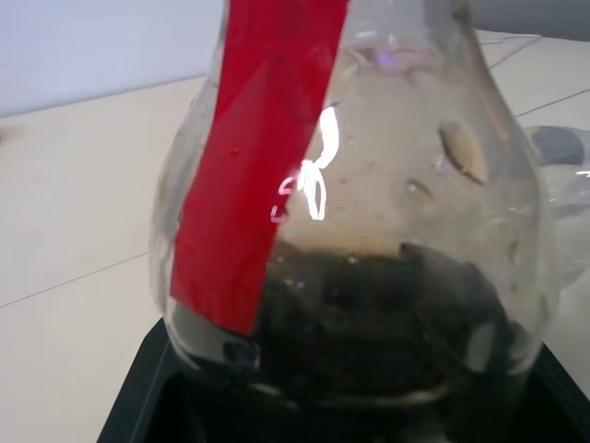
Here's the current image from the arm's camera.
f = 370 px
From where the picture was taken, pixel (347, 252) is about 18.0 centimeters away.
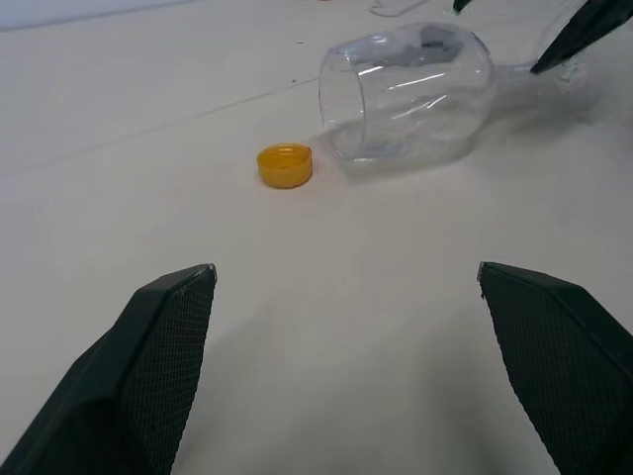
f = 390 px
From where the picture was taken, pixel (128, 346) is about 6.2 centimeters away.
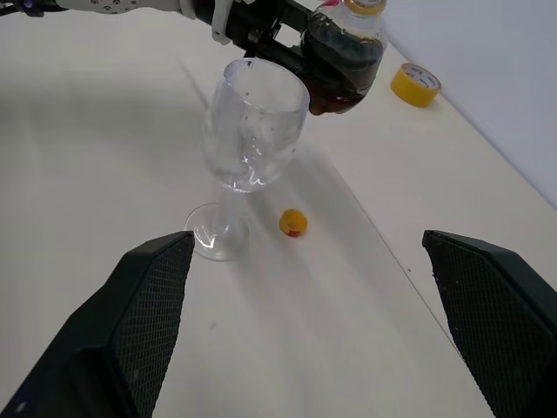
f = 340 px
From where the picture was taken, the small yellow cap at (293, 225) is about 37.0 centimeters away.
